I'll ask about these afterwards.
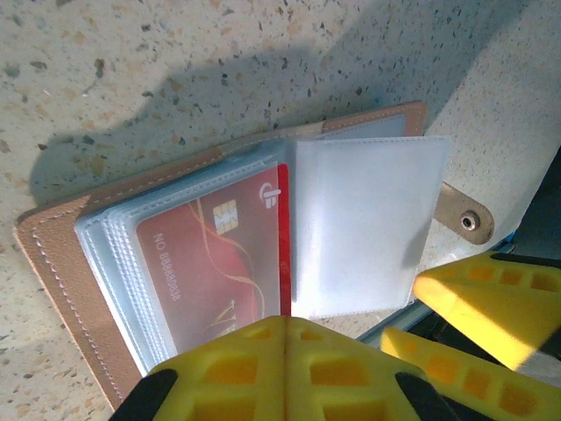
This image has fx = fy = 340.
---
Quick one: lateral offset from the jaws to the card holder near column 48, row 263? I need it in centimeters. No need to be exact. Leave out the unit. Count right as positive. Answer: -6
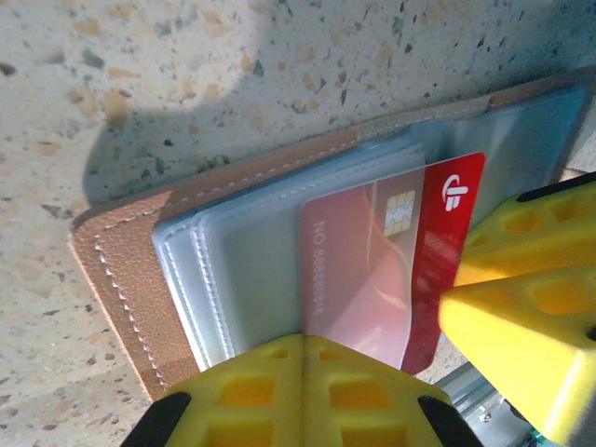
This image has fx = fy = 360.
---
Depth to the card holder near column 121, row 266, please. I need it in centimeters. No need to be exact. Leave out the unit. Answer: 6
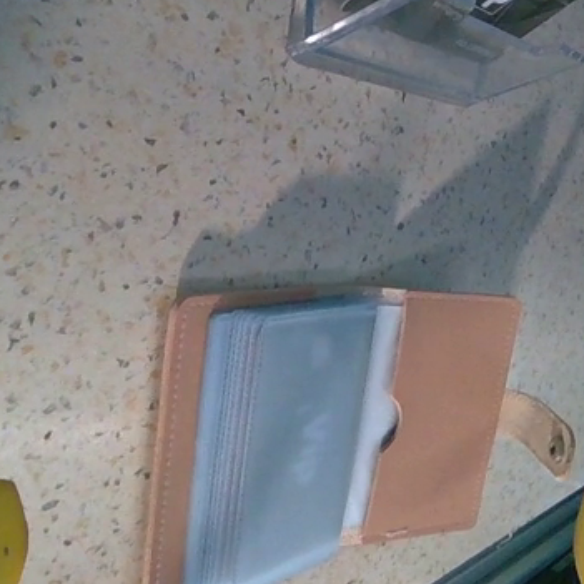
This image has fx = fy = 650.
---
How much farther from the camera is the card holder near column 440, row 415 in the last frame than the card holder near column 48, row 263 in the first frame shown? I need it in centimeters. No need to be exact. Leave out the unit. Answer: 17
